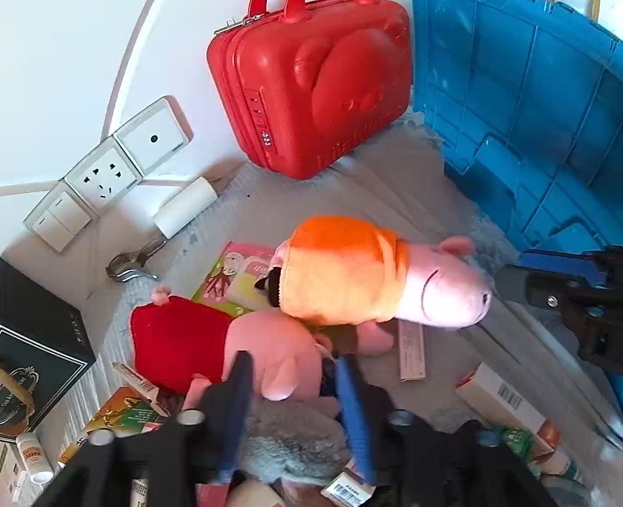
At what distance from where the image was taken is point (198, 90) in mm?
355

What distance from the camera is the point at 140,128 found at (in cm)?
33.4

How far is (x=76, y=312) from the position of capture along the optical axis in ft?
1.149

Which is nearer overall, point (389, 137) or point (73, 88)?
point (73, 88)

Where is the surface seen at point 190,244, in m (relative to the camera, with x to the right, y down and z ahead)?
(-0.169, -0.015, 0.401)

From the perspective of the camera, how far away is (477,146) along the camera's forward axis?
28.7cm

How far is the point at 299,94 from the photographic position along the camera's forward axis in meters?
0.314

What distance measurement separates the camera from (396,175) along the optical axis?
42.7 centimetres

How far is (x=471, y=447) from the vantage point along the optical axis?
0.061m

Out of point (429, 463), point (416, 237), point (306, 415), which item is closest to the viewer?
point (429, 463)

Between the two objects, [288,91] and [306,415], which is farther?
[288,91]

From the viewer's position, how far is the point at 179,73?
324 millimetres

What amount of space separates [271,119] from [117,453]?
352 mm

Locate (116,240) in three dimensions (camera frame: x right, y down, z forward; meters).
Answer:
(-0.290, -0.026, 0.388)

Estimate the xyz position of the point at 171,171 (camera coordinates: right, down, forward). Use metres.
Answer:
(-0.200, -0.124, 0.398)

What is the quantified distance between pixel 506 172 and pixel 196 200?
39.8 centimetres

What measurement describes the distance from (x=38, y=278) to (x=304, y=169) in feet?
1.374

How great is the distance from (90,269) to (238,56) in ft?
1.209

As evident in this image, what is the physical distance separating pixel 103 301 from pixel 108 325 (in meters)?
0.045

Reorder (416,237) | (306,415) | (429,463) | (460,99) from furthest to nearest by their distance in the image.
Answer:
(416,237), (460,99), (306,415), (429,463)

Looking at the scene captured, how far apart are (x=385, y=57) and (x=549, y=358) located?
0.426 metres

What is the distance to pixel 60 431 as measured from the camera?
0.854 feet
